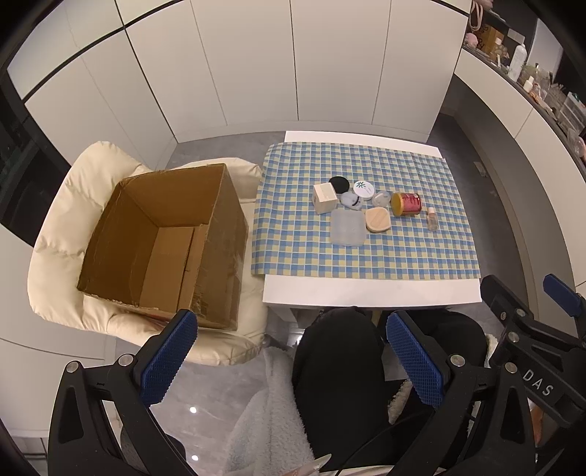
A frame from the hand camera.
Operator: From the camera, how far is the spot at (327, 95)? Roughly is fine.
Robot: 108 cm
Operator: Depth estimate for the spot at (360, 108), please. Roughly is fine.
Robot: 114 cm
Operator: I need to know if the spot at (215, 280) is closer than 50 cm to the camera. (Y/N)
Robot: Y
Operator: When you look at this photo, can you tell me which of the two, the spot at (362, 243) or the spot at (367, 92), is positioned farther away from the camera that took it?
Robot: the spot at (367, 92)
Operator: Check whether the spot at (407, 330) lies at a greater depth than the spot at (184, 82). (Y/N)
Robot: N
